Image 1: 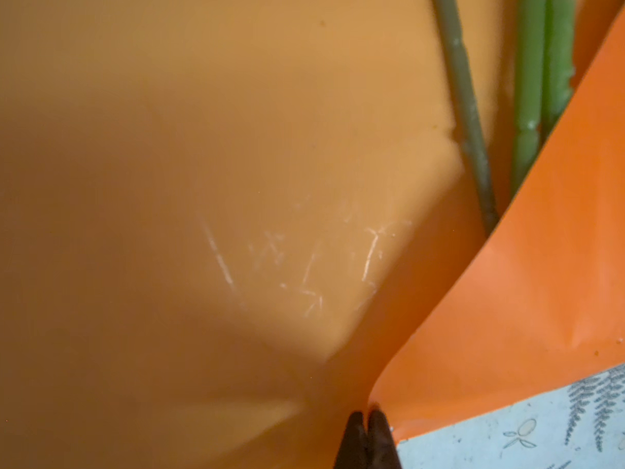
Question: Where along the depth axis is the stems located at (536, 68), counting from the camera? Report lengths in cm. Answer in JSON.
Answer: {"result_cm": 6.9}

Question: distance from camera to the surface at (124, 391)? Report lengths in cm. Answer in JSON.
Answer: {"result_cm": 8.6}

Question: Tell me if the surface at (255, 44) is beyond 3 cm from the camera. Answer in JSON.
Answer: {"result": true}

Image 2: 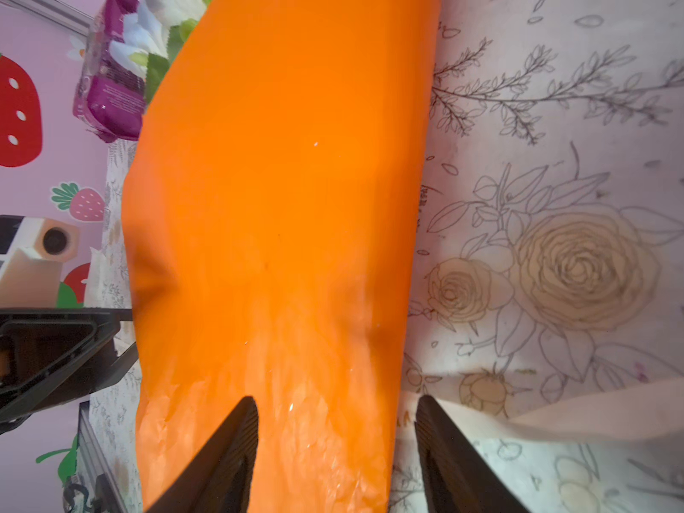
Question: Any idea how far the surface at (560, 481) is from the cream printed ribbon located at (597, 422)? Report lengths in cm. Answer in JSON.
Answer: {"result_cm": 2.4}

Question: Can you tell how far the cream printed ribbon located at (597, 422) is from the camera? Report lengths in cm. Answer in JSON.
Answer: {"result_cm": 9.8}

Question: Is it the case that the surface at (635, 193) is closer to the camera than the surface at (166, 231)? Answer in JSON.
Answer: {"result": true}

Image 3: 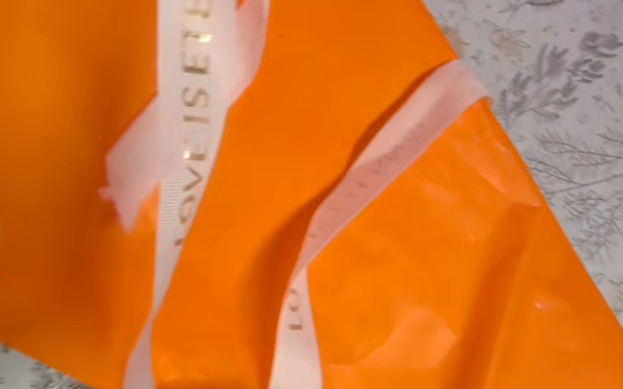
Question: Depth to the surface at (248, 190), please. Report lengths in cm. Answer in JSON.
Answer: {"result_cm": 22.7}

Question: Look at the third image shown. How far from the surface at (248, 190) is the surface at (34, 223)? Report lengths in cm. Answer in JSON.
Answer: {"result_cm": 9.0}

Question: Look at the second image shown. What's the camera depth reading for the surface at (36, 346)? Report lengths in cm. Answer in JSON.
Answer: {"result_cm": 19.4}

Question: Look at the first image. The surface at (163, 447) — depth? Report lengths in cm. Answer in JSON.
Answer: {"result_cm": 9.3}

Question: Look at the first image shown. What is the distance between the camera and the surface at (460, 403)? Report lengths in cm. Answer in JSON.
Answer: {"result_cm": 10.1}

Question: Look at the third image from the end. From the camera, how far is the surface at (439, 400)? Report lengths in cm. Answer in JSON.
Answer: {"result_cm": 9.9}

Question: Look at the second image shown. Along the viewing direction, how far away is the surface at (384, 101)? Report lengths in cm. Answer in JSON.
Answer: {"result_cm": 13.0}

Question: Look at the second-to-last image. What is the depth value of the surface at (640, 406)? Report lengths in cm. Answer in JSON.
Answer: {"result_cm": 9.2}

